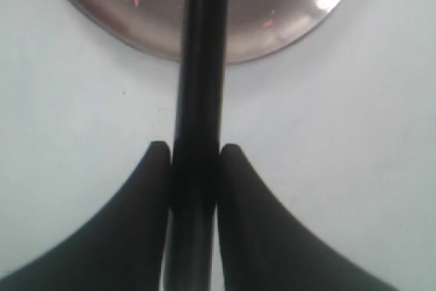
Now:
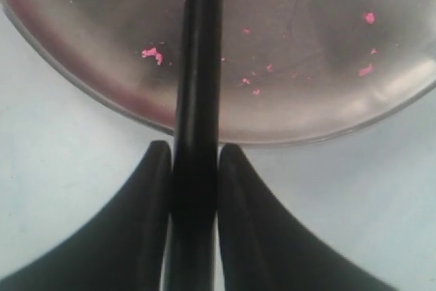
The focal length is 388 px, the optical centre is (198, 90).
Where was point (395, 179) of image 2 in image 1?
[281, 110]
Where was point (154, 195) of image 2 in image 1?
on the gripper
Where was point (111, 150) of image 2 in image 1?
[97, 75]
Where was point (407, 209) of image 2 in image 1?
[286, 130]
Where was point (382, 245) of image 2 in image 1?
[269, 152]
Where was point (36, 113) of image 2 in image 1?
[43, 41]
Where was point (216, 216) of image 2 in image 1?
on the gripper
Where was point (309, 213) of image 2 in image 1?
[227, 129]
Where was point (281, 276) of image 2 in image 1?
on the gripper
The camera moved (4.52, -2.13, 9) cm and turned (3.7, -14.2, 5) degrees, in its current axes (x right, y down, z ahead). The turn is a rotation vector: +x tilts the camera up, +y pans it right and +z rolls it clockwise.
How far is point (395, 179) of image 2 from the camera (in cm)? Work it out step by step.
Same point in image 1: (281, 110)
Lens distortion: small
Without the rotation = (281, 110) rotated by (-3.7, 14.2, -5) degrees = (393, 126)
Parallax in y = 126 - 179 = -53 px
Pixels from centre = 126 - 90 = 36 px
Depth = (focal length * move down - pixels from centre * move ahead) / parallax = (388 * (-2.13) - 36 * 9) / (-53) = (-826.44 - 324) / (-53) = -1150.44 / (-53) = 21.7 cm
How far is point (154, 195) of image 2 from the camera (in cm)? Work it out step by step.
Same point in image 1: it moves with the camera, so can't triangulate
Estimated depth ≈ 8.7 cm
